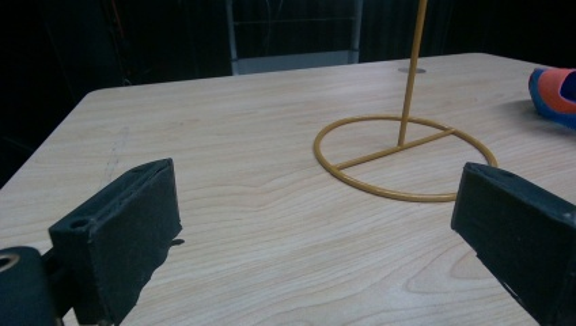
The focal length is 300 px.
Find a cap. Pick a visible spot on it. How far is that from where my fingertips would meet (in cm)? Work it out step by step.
Where the fingertips would meet: at (313, 182), depth ≈ 11.4 cm
Cap: at (553, 95), depth ≈ 30.5 cm
Ahead = object depth - fingertip depth = 30.5 - 11.4 = 19.1 cm
Right of the fingertips ≈ 26.7 cm
Down from the fingertips ≈ -7.8 cm
Total distance = √(ahead² + right² + down²) = √(19.1² + 26.7² + (-7.8)²) = 33.7 cm
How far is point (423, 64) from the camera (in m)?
0.586
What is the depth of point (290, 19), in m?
1.701
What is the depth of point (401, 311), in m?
0.141
